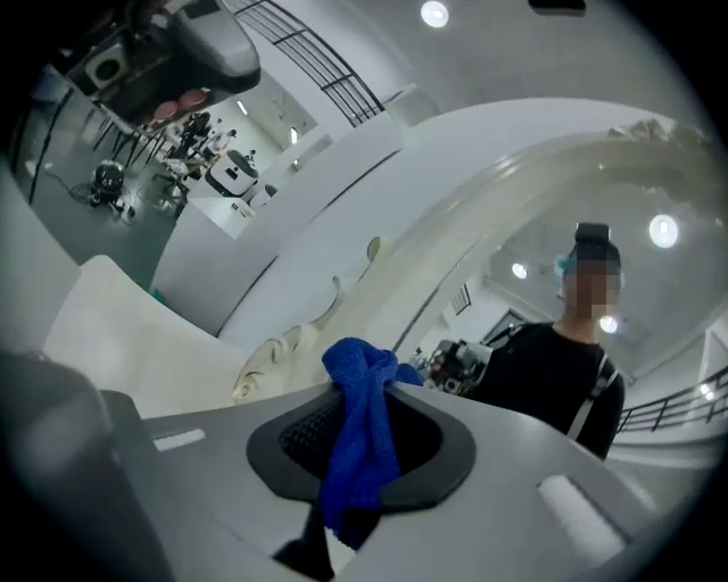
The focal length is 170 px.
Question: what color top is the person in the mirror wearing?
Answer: Black

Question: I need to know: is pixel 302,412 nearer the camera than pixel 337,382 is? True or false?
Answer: True

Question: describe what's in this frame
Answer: A fisheye view shows a blue cloth at a black-rimmed opening in a grey device, with a mirror in an ornate pale frame reflecting a person in black and a room with equipment in the background.

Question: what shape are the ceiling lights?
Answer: The ceiling lights look round.

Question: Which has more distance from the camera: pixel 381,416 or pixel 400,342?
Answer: Pixel 400,342

